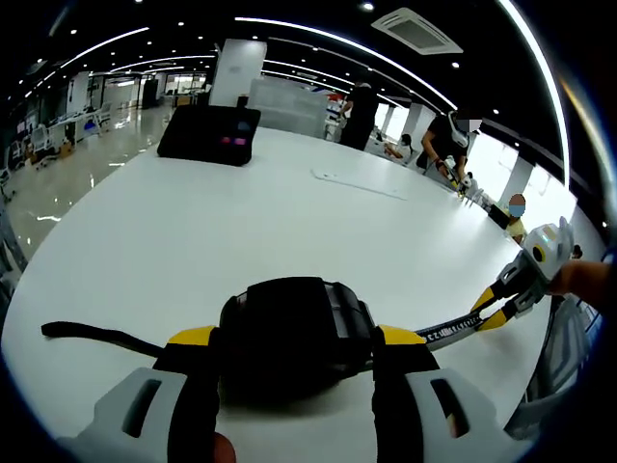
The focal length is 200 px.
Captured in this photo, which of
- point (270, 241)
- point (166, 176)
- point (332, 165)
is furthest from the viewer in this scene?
point (332, 165)

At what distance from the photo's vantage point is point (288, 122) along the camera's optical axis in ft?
3.46

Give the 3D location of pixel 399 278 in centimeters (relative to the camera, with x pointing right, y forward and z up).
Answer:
(13.3, 25.7, -6.0)

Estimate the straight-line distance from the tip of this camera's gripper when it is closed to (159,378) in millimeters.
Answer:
89

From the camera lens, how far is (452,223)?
0.57 m

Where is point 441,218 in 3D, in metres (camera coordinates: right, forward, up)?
(0.446, 0.556, 0.053)

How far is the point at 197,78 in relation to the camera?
3836mm

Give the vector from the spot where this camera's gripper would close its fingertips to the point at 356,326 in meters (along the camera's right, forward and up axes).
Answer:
(0.019, -0.035, 0.018)

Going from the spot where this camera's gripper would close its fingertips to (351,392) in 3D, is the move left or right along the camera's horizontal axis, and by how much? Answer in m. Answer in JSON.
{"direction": "right", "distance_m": 0.035}

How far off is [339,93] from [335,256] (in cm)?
702.5

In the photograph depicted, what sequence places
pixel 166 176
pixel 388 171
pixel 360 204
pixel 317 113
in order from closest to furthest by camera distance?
pixel 166 176 < pixel 360 204 < pixel 388 171 < pixel 317 113

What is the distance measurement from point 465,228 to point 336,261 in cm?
64.8

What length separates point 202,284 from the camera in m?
0.18

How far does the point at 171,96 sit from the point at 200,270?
6.30 meters

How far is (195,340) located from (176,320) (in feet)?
0.25

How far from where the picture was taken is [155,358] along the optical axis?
0.10 meters

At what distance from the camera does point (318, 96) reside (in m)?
1.05

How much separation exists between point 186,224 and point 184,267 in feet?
0.26

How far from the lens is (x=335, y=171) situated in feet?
1.89

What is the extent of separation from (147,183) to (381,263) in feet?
1.40

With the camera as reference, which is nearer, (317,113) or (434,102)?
(317,113)

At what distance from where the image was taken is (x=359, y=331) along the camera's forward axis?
8.0 cm

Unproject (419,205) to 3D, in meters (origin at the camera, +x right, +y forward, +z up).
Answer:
(0.370, 0.574, 0.092)

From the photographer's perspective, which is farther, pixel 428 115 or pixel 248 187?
pixel 428 115

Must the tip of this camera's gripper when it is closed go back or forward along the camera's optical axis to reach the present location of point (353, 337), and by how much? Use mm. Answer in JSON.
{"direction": "back", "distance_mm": 39}

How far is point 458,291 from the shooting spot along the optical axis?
0.27m
